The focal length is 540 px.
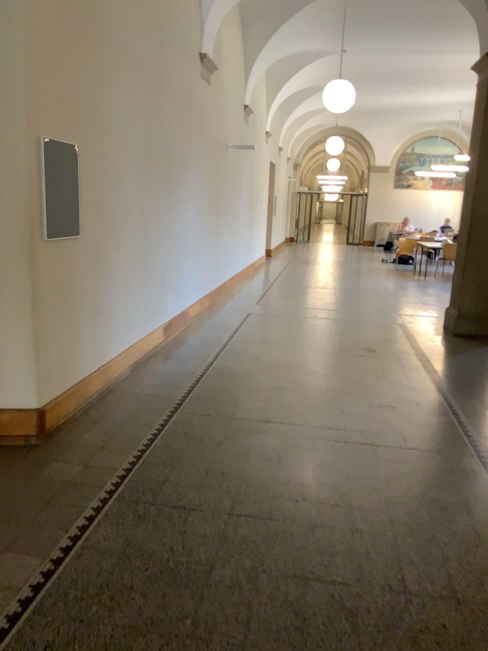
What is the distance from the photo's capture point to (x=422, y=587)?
7.27ft

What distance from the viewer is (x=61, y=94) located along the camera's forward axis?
129 inches

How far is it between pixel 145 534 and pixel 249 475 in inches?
29.8

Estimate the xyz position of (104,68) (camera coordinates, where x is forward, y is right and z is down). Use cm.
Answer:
(387, -100, -179)

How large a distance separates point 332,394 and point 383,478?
4.44ft

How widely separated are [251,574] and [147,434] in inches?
57.9

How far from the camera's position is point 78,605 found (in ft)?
6.66

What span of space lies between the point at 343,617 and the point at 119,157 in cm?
351

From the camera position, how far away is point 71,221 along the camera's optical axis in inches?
136

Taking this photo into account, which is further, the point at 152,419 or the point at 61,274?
the point at 152,419

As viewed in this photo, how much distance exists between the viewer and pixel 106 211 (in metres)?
4.08

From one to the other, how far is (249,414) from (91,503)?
1.51m

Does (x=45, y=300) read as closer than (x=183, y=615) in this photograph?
No

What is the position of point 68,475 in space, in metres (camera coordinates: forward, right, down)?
(2.97, -0.96, 0.87)

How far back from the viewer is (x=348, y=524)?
264cm

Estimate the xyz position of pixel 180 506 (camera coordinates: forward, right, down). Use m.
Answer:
(2.73, -0.32, 0.95)

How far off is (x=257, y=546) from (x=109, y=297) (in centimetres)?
245

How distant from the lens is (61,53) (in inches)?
128

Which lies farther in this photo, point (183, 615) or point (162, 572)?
point (162, 572)

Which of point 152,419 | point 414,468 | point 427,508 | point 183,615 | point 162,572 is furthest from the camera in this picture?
point 152,419

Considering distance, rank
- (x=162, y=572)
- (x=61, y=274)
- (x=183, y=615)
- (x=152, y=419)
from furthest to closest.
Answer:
(x=152, y=419)
(x=61, y=274)
(x=162, y=572)
(x=183, y=615)

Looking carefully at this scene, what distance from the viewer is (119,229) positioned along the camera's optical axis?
4328 mm

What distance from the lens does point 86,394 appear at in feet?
13.0
